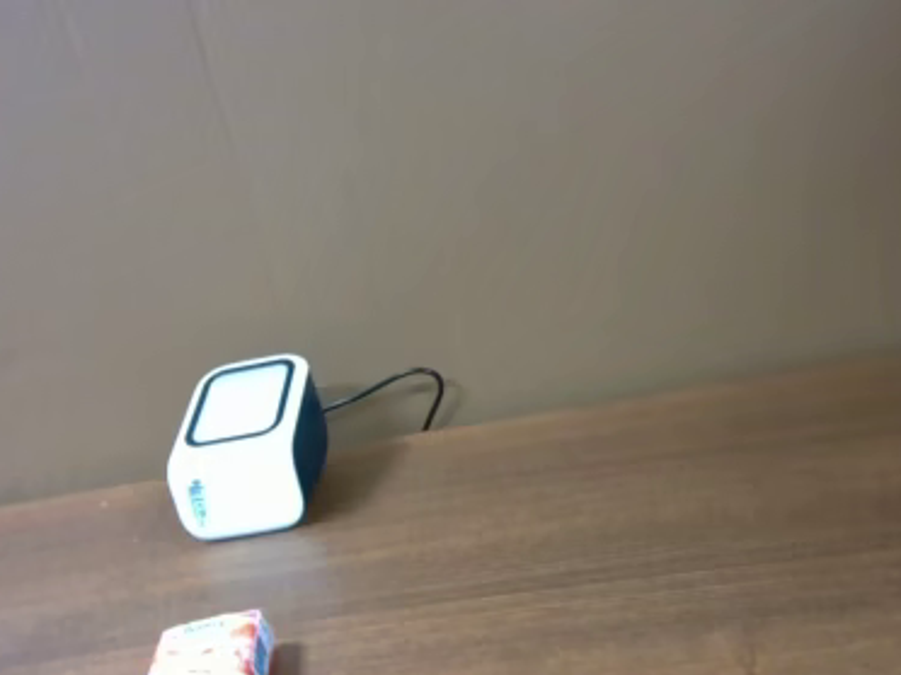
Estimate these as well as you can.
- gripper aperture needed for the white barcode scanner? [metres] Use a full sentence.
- The width across the white barcode scanner works out to 0.107 m.
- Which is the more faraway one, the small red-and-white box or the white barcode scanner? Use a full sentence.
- Of the small red-and-white box and the white barcode scanner, the more distant from the viewpoint is the white barcode scanner.
